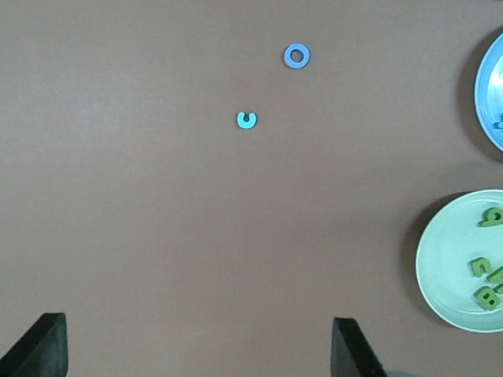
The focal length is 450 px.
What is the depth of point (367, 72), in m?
0.609
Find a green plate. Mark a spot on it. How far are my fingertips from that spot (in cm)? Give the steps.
Where the fingertips would meet: at (200, 339), depth ≈ 16.4 cm
Green plate: at (489, 230), depth ≈ 61.8 cm
Forward = object depth − fingertip depth = 61.8 − 16.4 = 45.4 cm
Right of the fingertips ≈ 37.0 cm
Down from the fingertips ≈ 2.3 cm
Straight-line distance = √(forward² + right² + down²) = √(45.4² + 37.0² + 2.3²) = 58.6 cm
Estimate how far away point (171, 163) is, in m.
0.626
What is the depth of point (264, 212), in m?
0.630
